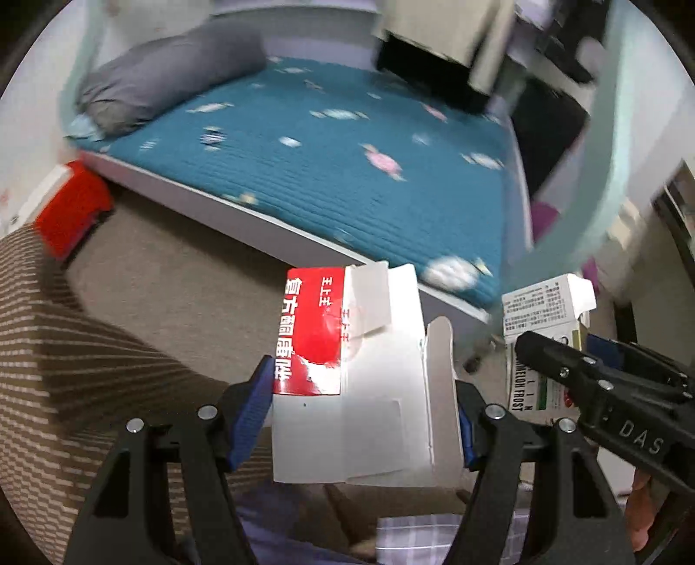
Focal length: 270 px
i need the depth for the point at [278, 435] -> The point at [278, 435] sits about 0.100 m away.
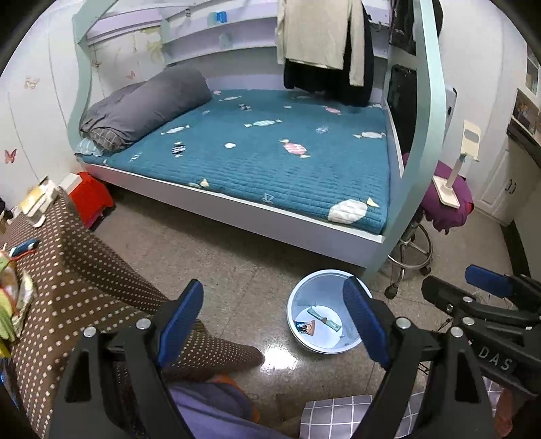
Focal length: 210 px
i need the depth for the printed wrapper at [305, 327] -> The printed wrapper at [305, 327] sits about 0.710 m away.
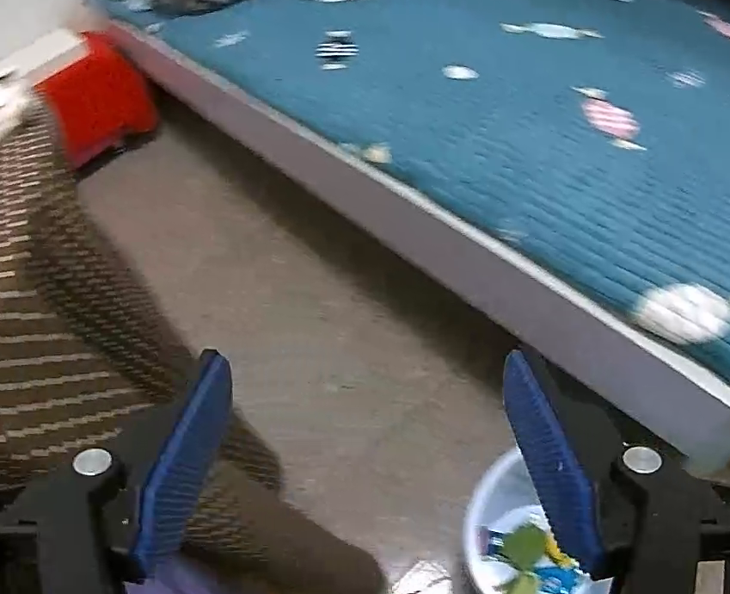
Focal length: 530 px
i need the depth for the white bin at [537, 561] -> The white bin at [537, 561] sits about 0.710 m away.
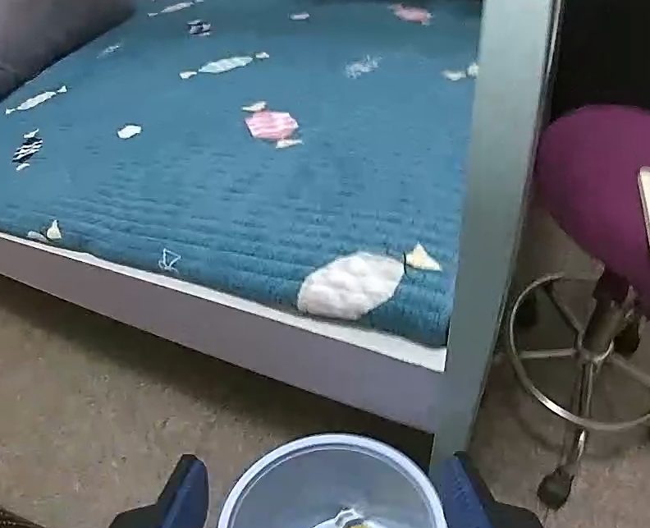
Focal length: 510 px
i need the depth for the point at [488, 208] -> The point at [488, 208] sits about 0.292 m away.
